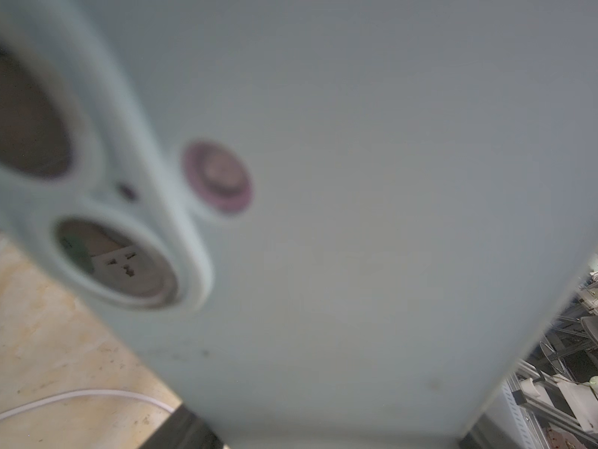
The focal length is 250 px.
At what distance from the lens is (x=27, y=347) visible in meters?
0.254

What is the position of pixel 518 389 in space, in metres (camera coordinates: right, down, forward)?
(0.576, 0.403, 0.587)

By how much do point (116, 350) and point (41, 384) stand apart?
5.5cm

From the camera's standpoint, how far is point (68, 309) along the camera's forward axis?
0.941 ft

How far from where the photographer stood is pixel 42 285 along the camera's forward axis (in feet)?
0.954

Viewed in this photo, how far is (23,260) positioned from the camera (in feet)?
0.979

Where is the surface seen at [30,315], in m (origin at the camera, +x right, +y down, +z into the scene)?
(-0.265, 0.086, 0.270)

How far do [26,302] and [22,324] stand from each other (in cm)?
2.2

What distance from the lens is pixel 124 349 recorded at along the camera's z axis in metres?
0.285

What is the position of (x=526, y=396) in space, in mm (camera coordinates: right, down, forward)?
(581, 412, 570)

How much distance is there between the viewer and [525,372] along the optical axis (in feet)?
2.147

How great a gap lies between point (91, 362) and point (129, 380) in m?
0.040

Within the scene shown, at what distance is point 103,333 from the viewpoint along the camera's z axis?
28.7 centimetres

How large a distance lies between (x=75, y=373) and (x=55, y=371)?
0.048 feet

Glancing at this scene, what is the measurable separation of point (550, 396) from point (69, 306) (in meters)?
1.152

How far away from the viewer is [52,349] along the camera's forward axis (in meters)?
0.260

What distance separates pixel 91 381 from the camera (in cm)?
25.7
